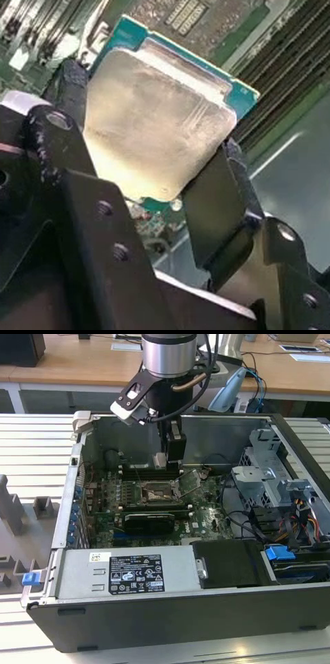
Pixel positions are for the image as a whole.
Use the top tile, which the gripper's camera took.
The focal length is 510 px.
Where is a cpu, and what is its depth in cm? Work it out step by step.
Pixel: (159, 120)
Opposite edges: (88, 83), (213, 155)
Size in the image = √((213 − 88)² + (155 − 83)²) = 144 px
Real size ≈ 4.2 cm
Depth = focal length × real size ÷ size in the image = 510 × 4.2 ÷ 144 = 14.9 cm
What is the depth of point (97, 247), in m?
0.076
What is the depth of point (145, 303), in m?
0.071
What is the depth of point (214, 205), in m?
0.138
